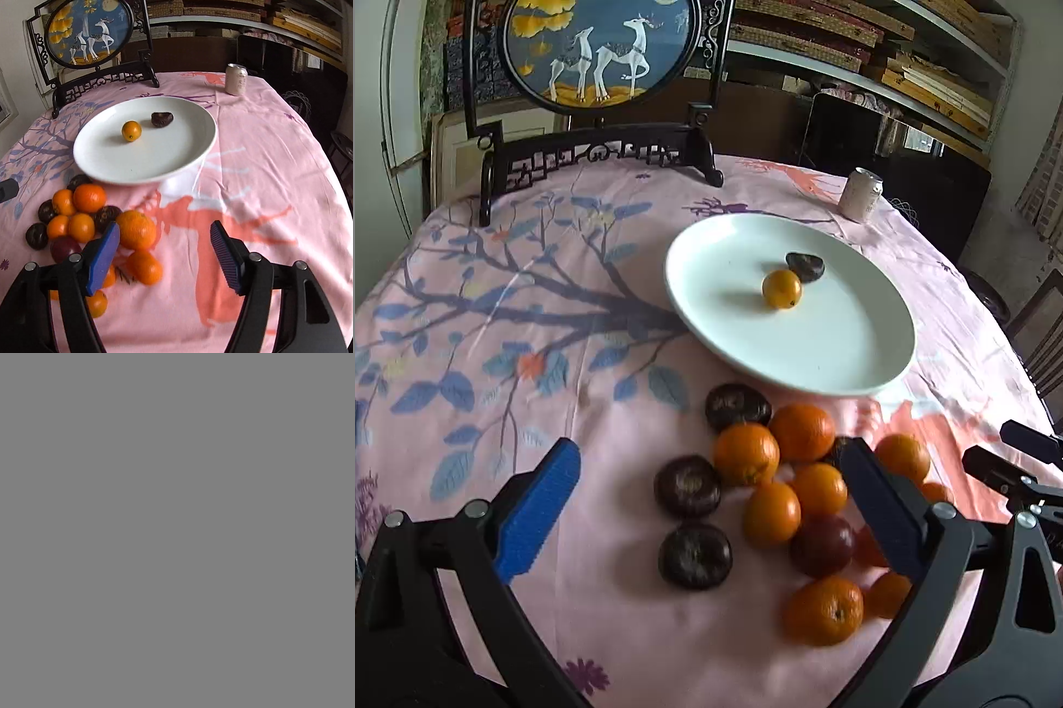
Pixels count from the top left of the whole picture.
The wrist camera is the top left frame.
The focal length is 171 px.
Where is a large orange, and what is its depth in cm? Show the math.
Location: (136, 229)
Edges: (133, 210), (141, 249)
Span in the image = √((141 - 133)² + (249 - 210)²) = 40 px
Actual span ≈ 4.1 cm
Distance = focal length × actual span / span in the image = 171 × 4.1 / 40 = 17.5 cm
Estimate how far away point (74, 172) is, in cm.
27.5
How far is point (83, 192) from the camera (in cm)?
19.7
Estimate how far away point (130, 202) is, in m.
0.226
